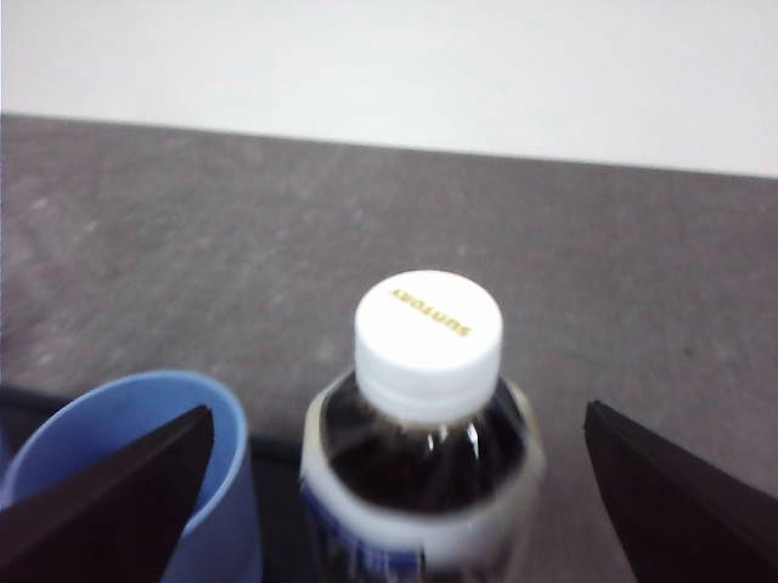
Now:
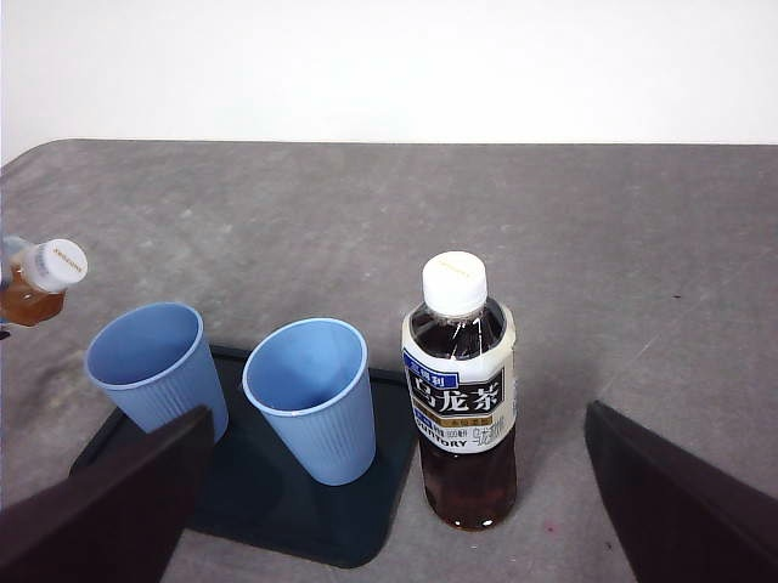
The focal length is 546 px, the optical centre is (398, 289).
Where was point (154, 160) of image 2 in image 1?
[15, 136]
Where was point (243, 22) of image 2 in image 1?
out of view
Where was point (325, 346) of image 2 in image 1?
hidden
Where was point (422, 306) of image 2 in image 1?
[350, 383]
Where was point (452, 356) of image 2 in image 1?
[413, 505]
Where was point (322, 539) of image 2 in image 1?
out of view
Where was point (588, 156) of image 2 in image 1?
[560, 173]
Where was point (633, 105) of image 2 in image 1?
[615, 116]
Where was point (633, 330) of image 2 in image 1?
[638, 398]
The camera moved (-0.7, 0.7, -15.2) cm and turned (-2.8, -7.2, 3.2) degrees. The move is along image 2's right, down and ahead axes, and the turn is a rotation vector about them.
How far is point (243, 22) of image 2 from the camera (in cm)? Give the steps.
Match in image 1: out of view, so can't triangulate
Depth ≈ 73.9 cm
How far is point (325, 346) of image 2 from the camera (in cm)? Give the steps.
Match in image 1: hidden, so can't triangulate
Depth ≈ 39.9 cm
